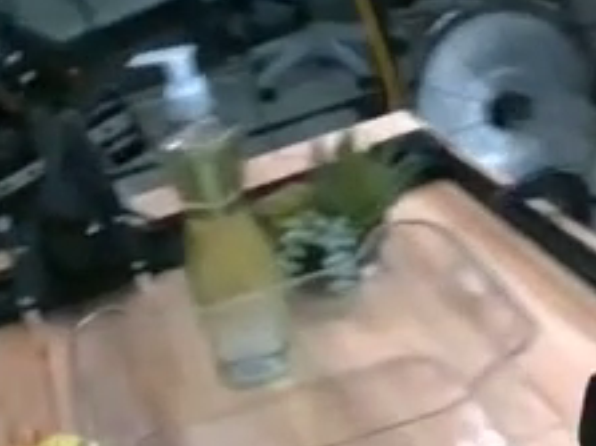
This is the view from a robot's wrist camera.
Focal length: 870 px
[request] Not the pixel distance, the real one: how far is the spot at (25, 337) from the spot at (589, 105) (millimetres)? Leave out the unit.
[reply] 1814
[request] i need the depth for the spot at (378, 126)
Report lengths in millimetres. Leave out the unit.
[reply] 993
[request] Which sits closer to the camera, the spot at (431, 367) or the spot at (25, 337), in this frame?
[reply] spot at (431, 367)
[request] Guess how far the spot at (466, 198) is from the lens. Report lengths in millimetres. Leave out the unit.
[reply] 820
[request] Which is further into the scene, the spot at (255, 60) or the spot at (589, 105)?
[reply] spot at (255, 60)
[request] Let me know the depth of the spot at (410, 364). Report lengths in millimetres. Leave out the unit.
[reply] 628
